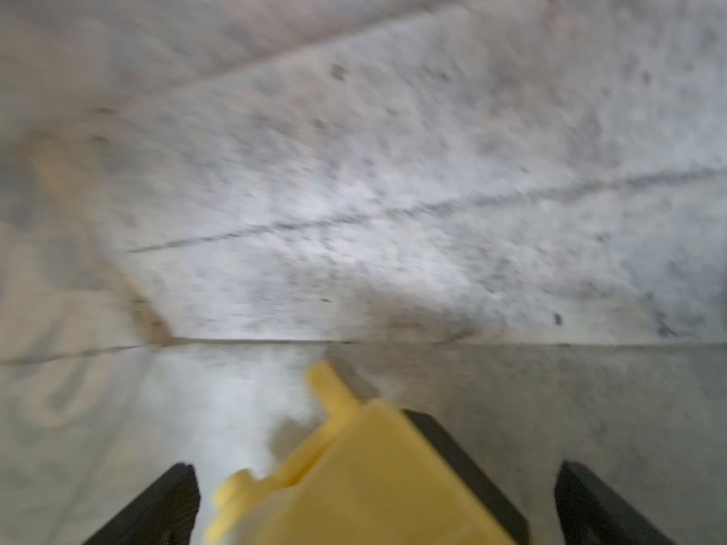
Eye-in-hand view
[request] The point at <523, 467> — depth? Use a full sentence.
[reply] The distance from the camera to the point at <523, 467> is 11.7 centimeters.
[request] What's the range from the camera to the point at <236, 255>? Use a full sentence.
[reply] The depth at the point at <236, 255> is 14.7 centimeters.
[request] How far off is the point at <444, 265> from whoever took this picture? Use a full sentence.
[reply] Along the camera's viewing axis, the point at <444, 265> is 12.9 centimeters out.
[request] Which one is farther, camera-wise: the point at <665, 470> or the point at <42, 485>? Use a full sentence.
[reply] Checking the point at <665, 470> against the point at <42, 485>, the farther from the camera turns out to be the point at <42, 485>.
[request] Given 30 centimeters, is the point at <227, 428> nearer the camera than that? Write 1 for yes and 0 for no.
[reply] 1
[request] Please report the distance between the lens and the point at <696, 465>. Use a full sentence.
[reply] The point at <696, 465> sits 10.2 centimeters from the camera.
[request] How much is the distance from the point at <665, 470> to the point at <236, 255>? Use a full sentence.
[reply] In the real scene, the point at <665, 470> and the point at <236, 255> are separated by 15.7 centimeters, point to point.
